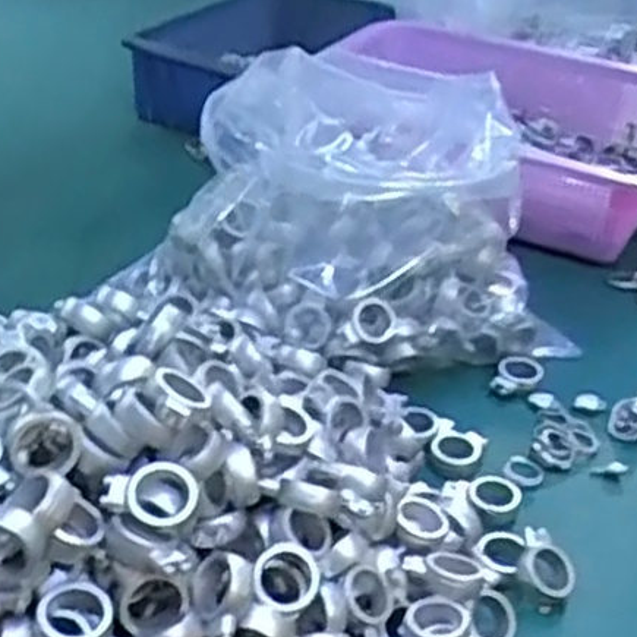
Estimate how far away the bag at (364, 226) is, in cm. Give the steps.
Endpoints: (151, 271), (524, 274)
True size: about 22.0 cm
Apparent size = sqrt((524 - 151)^2 + (274 - 271)^2) = 373 px
Focal length: about 1030 px
Distance = focal length * true size / apparent size = 1030 * 22.0 / 373 = 60.8 cm
